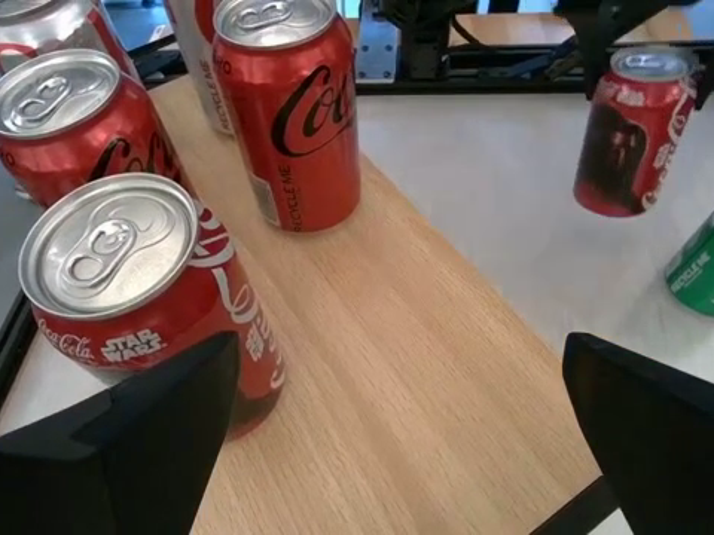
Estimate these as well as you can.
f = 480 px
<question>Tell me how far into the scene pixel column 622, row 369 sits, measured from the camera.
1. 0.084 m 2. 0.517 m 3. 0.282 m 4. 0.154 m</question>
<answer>1. 0.084 m</answer>
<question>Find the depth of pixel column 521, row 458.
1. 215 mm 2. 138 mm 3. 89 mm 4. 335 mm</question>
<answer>1. 215 mm</answer>
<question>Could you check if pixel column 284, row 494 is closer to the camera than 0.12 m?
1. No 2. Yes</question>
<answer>1. No</answer>
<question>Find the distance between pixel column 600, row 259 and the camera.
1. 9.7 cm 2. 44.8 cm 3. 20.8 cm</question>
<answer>2. 44.8 cm</answer>
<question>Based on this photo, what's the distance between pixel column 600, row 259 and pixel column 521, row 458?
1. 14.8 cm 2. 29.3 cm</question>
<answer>2. 29.3 cm</answer>
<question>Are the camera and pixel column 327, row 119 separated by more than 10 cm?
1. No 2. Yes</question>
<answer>2. Yes</answer>
